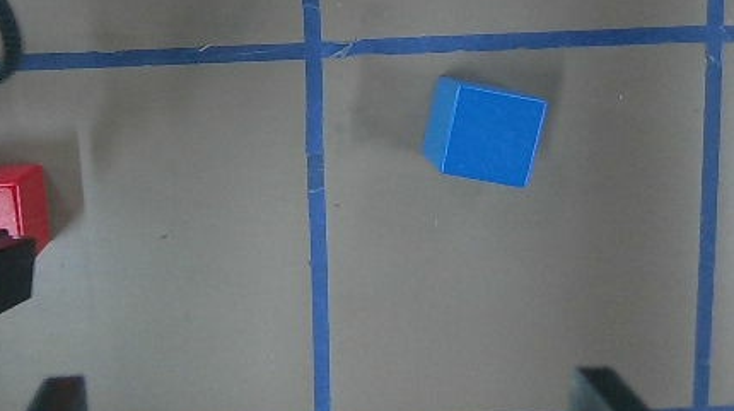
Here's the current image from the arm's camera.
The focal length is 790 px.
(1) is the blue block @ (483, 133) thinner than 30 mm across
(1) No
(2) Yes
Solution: 1
